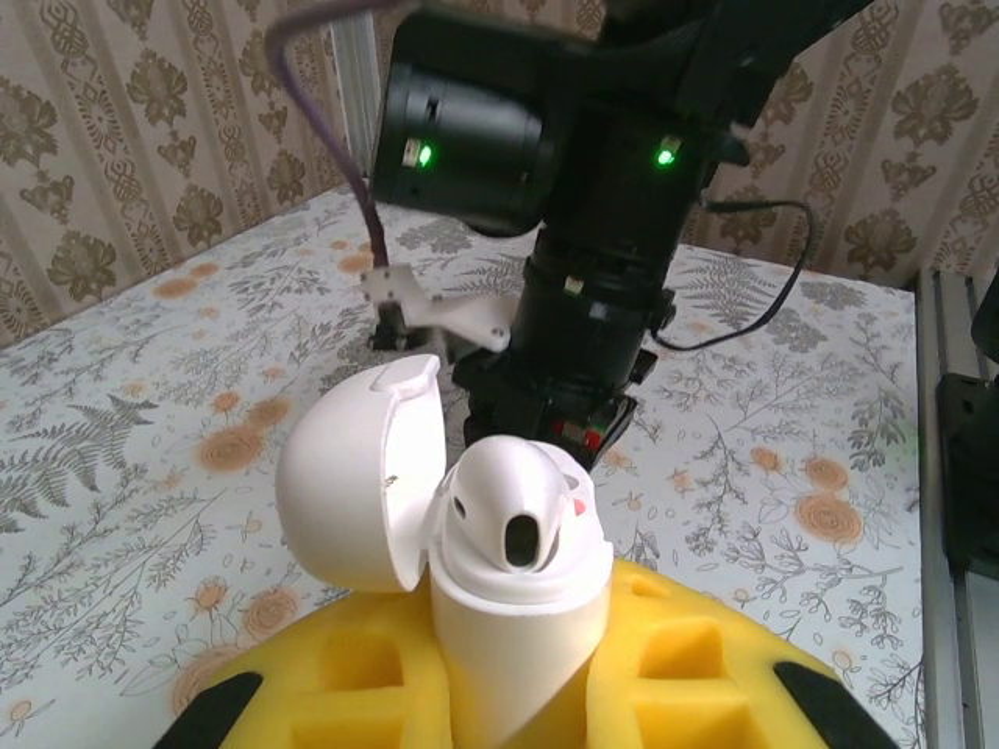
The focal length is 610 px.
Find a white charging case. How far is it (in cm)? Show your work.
Location: (515, 632)
Opposite edges: (331, 390), (578, 673)
Apparent size = sqrt((578 - 331)^2 + (673 - 390)^2) = 376 px
Physical size: about 4.0 cm
Distance = focal length * physical size / apparent size = 610 * 4.0 / 376 = 6.5 cm
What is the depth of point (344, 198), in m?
0.799
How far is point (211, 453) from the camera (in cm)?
42.5
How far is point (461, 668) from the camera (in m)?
0.064
